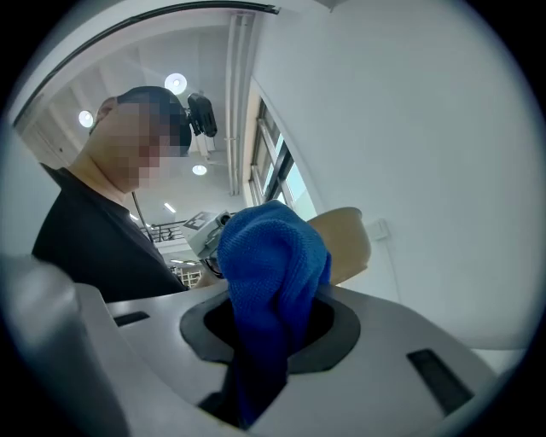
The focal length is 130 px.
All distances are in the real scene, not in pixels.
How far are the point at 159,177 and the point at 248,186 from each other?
357.0cm

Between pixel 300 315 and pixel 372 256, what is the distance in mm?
675

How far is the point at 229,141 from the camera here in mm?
3388

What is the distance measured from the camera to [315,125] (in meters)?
0.757

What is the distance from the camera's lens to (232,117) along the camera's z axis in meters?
2.778

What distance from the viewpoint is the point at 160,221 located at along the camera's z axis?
175.35 inches

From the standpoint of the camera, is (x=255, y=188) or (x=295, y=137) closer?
(x=295, y=137)

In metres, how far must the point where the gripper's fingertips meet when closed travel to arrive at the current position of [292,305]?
0.047

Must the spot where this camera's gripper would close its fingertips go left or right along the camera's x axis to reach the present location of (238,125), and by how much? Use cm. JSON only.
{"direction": "left", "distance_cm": 93.3}

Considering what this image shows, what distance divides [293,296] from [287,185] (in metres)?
2.069

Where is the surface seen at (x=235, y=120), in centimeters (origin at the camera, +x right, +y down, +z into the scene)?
(-96.9, -247.9, 286.0)

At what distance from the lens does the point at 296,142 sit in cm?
101.1

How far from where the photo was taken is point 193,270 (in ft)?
15.405

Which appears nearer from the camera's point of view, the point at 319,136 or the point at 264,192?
the point at 319,136

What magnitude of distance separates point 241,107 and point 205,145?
177.1cm

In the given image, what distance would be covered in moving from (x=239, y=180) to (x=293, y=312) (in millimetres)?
5485

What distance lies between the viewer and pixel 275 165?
2.037 meters

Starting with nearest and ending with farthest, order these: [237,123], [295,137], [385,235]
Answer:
[385,235], [295,137], [237,123]

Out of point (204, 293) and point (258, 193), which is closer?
point (204, 293)

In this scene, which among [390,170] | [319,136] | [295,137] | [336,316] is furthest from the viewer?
[295,137]

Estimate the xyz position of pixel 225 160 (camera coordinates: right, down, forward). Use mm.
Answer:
(-1761, -2070, 4430)

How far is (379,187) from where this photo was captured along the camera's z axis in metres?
0.460

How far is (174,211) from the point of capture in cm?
456.8

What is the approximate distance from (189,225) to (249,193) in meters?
4.752

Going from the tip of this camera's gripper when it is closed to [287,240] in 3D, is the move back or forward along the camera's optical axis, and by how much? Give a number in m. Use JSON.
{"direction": "back", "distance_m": 0.043}

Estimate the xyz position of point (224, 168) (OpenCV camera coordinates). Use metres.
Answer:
(-1.960, -1.916, 4.902)

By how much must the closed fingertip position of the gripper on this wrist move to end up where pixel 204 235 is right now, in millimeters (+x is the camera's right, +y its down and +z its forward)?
(-99, -23, 78)
